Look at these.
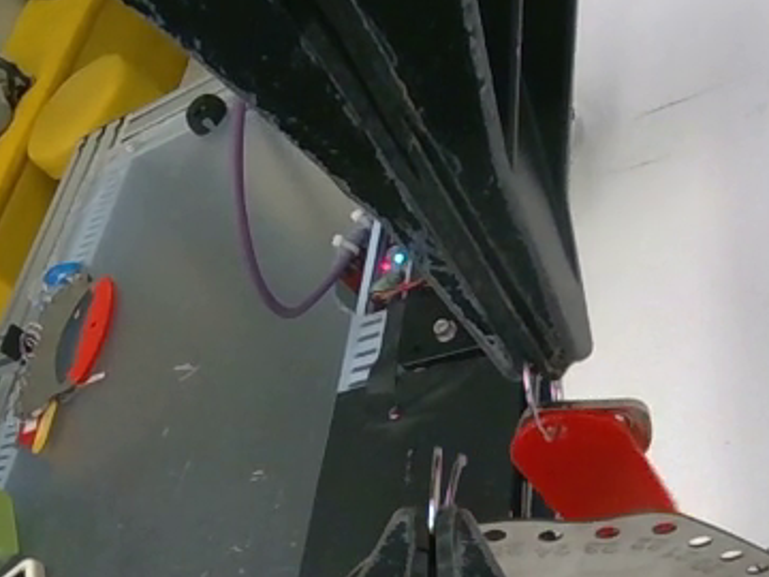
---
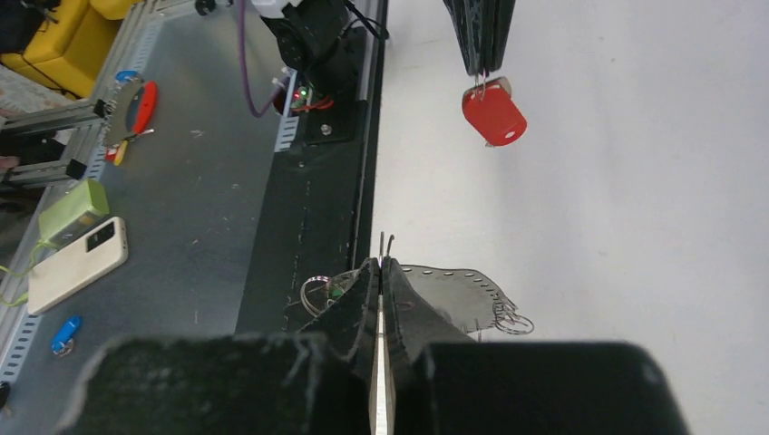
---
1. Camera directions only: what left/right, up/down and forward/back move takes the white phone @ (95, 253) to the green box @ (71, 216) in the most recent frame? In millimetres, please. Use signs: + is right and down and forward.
-55, -53, 26
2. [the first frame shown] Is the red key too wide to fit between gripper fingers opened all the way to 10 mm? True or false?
true
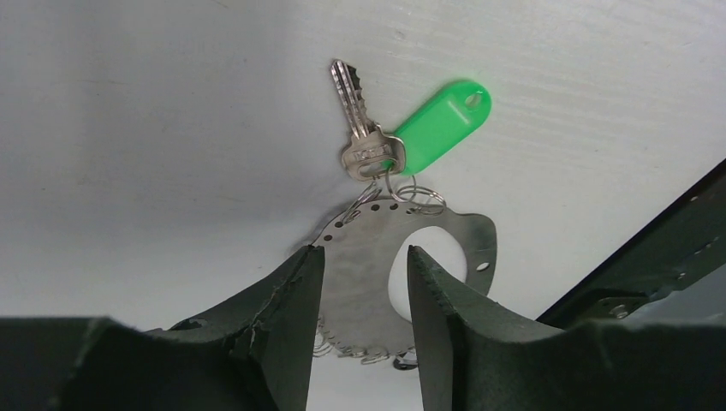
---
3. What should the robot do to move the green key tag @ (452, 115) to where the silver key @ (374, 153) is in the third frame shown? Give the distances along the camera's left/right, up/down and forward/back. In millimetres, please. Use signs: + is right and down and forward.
-29, 14, 7
